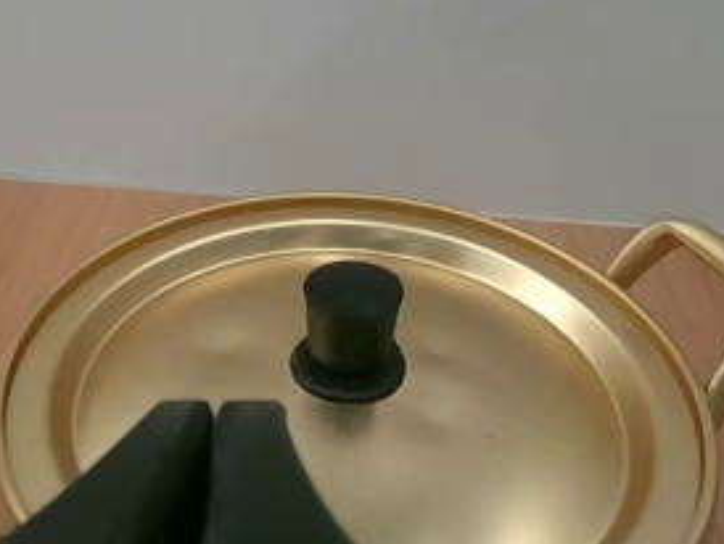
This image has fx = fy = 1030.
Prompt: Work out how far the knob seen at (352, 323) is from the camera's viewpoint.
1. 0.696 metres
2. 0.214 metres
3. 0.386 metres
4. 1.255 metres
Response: 2

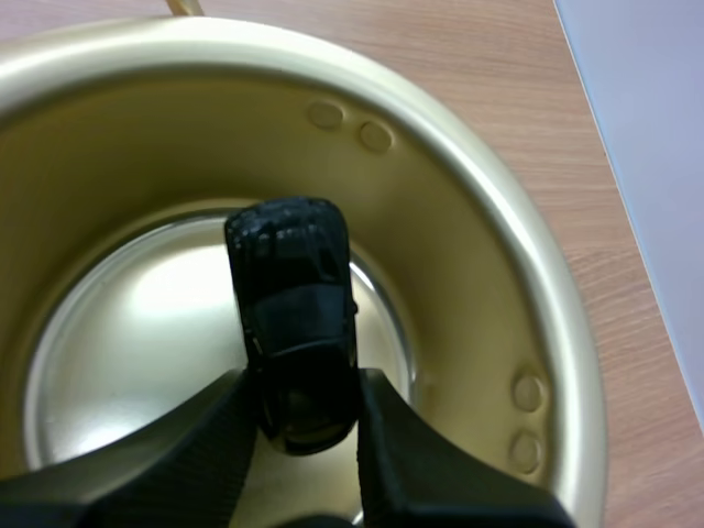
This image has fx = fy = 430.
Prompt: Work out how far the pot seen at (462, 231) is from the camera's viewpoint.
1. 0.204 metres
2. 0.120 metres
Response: 2

